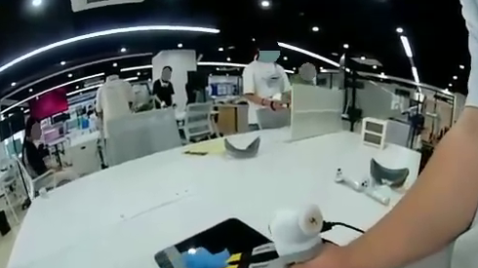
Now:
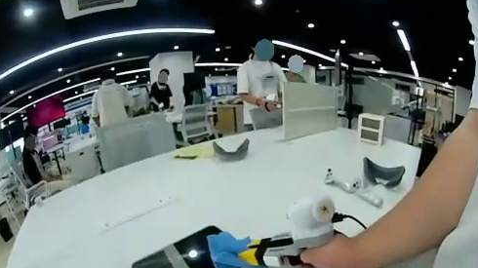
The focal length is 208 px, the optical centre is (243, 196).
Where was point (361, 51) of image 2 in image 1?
[363, 55]
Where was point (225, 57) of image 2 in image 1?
[228, 56]
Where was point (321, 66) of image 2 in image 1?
[322, 69]
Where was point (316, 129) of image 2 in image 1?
[321, 130]
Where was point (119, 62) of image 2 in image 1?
[122, 58]
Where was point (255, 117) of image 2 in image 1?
[261, 117]
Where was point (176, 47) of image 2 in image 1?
[179, 45]
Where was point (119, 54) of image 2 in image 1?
[123, 49]
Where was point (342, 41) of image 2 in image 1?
[345, 45]
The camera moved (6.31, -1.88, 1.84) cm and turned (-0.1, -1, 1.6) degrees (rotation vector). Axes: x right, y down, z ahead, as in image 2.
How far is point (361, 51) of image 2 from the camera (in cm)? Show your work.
Same point in image 1: (363, 55)
Lens distortion: too large to triangulate
Depth ≈ 388.0 cm
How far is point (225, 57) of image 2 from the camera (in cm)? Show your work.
Same point in image 1: (228, 56)
Lens distortion: too large to triangulate
Depth ≈ 518.9 cm
